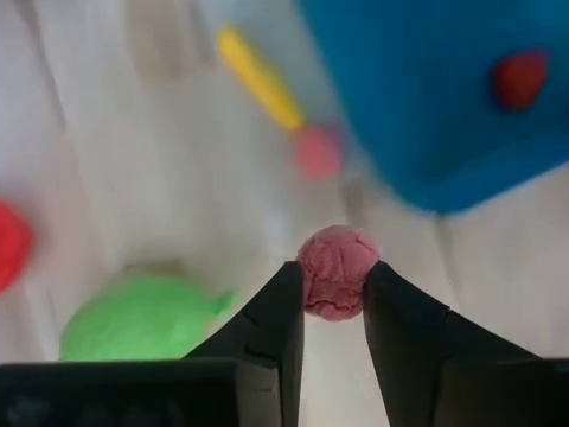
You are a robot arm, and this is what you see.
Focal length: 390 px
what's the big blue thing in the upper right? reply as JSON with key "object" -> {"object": "blue plastic bin or tray"}
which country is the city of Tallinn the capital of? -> Tallinn is the capital of Estonia.
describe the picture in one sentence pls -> A black gripper holds a wrinkled pink ball above a pale wood-plank surface with a blue container and blurry green, red, pink and yellow objects around it.
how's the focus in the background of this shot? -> Blurry, out of focus
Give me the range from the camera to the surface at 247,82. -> 19.6 centimeters
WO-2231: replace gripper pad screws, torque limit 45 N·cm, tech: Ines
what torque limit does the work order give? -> The work order gives a torque limit of 45 N·cm.
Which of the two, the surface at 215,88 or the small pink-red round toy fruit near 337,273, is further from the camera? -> The surface at 215,88
